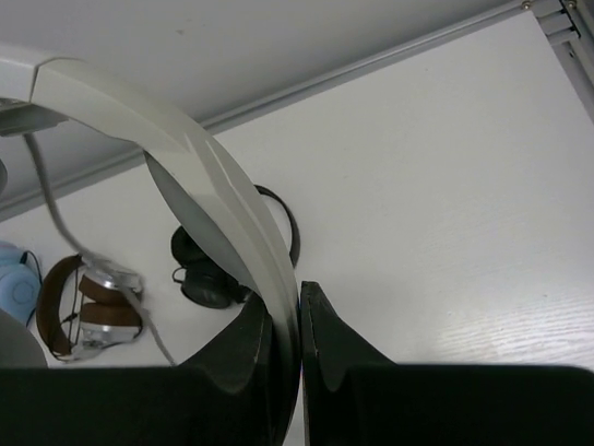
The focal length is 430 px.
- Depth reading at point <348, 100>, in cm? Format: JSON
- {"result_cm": 59.8}
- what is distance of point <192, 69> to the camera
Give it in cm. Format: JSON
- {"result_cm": 61.5}
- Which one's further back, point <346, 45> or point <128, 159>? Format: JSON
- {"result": "point <128, 159>"}
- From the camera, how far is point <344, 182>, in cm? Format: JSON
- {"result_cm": 56.3}
